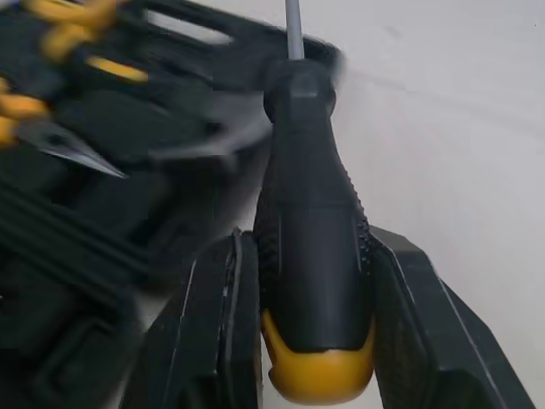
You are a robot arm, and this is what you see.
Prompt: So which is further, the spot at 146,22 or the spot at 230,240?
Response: My answer is the spot at 146,22.

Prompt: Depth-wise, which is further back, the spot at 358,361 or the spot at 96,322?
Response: The spot at 96,322.

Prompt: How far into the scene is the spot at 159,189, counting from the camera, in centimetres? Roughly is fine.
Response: 19 centimeters, roughly.

